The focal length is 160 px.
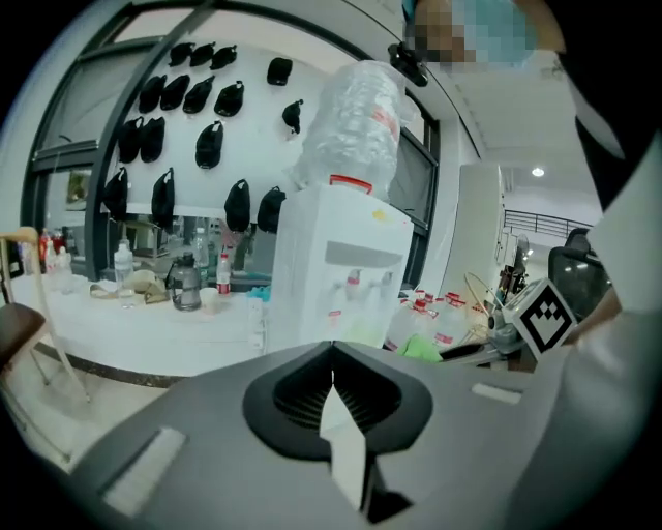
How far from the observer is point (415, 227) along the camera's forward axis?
1.39m

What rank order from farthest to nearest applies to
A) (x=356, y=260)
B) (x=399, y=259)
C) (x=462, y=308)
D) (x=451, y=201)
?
(x=451, y=201) > (x=462, y=308) > (x=399, y=259) > (x=356, y=260)

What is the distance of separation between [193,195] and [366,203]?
2.773ft

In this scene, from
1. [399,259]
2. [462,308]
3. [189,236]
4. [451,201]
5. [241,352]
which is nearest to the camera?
[399,259]

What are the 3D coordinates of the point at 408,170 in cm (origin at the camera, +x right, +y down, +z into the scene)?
(72.1, -84.9, 120.3)

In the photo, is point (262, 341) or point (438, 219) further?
point (438, 219)

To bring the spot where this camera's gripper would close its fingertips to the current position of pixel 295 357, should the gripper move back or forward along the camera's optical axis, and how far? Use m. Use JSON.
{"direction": "back", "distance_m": 0.030}

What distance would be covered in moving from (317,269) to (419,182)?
162.2 centimetres

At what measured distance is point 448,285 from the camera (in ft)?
4.31

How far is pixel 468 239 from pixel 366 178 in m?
1.48

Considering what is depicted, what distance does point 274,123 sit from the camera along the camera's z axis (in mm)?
677

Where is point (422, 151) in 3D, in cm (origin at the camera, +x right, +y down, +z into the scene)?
(94.4, -112.9, 122.9)

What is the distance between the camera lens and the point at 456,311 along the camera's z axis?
2.942ft

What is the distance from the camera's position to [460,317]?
2.843ft

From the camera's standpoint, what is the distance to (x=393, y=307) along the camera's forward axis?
0.43 metres

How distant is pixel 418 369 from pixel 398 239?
1.102 ft

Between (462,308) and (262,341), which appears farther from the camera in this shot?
(462,308)

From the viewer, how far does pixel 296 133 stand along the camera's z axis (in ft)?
2.42

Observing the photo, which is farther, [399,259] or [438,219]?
[438,219]

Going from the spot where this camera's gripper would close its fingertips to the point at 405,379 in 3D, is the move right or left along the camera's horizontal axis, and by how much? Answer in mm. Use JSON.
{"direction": "right", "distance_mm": 25}

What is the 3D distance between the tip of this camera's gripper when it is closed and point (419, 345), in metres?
0.12

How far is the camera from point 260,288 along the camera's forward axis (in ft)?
2.54

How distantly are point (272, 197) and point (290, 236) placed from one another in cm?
50.4

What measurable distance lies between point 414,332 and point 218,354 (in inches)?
36.88

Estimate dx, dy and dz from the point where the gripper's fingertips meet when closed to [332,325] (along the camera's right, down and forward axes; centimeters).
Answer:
(0.1, 9.3, 24.4)

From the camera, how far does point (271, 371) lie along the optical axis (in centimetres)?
6.4

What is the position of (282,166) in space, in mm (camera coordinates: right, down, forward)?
(-254, -545, 770)
